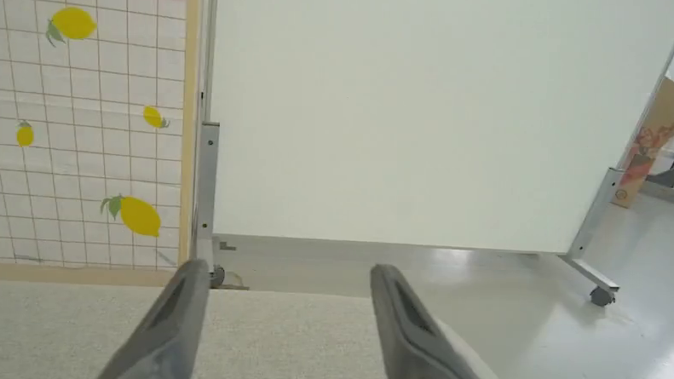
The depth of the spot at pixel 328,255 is 1260 millimetres.
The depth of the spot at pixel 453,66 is 1091 millimetres.
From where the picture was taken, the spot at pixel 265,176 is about 1071 millimetres away.
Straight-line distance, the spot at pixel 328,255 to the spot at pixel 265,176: 338 millimetres.
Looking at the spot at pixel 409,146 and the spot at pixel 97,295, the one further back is the spot at pixel 409,146.
